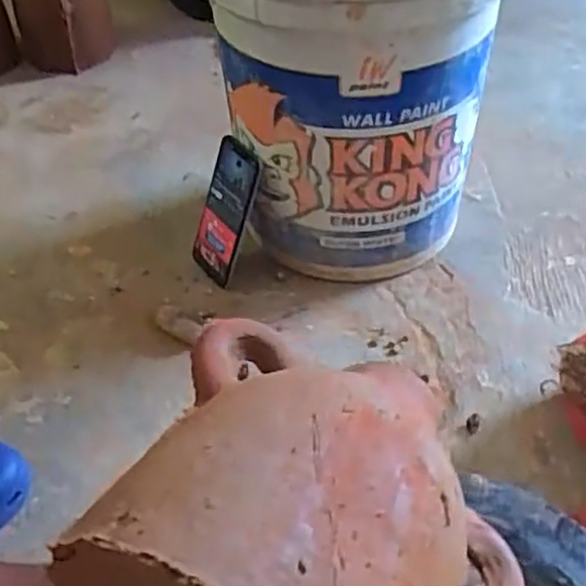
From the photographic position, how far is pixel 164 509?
28.2 centimetres

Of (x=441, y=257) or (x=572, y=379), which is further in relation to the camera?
(x=441, y=257)

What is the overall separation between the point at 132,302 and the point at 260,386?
1.709 feet

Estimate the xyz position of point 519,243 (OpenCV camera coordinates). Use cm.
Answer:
(27.5, -6.0, 89.5)

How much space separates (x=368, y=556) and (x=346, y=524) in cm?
1.4

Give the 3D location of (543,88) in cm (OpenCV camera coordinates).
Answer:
(38.4, -31.4, 113.5)

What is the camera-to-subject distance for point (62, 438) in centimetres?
71.5

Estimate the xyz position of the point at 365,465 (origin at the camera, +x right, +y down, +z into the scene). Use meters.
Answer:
(0.030, 0.071, 0.304)

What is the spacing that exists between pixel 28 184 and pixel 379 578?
2.932 ft

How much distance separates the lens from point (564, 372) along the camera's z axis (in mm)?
691

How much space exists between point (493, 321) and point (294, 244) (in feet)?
0.78

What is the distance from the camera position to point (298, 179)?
77.0 cm

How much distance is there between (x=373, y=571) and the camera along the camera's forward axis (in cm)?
27.8

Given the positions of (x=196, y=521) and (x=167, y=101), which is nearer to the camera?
(x=196, y=521)

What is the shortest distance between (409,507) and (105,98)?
3.285 ft

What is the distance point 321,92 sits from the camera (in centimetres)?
69.3

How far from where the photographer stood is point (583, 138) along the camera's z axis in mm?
1038

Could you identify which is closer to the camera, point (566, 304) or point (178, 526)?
point (178, 526)

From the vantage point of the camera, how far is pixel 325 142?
2.393 ft

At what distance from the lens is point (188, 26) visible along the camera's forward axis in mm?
1326

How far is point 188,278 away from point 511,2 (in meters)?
0.69

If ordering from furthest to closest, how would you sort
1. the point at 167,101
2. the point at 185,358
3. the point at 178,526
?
the point at 167,101
the point at 185,358
the point at 178,526

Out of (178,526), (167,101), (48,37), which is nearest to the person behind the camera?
(178,526)
